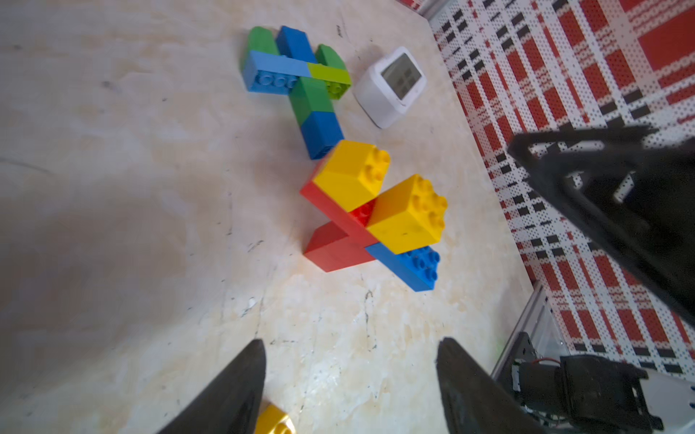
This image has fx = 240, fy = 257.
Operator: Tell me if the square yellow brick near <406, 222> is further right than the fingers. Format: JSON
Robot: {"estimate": true}
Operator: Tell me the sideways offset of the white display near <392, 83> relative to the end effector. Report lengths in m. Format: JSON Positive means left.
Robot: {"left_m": -0.058}
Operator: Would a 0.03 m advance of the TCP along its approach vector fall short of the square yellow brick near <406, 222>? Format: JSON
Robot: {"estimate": true}
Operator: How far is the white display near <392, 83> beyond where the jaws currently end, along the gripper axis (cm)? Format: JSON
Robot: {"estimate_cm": 32.4}
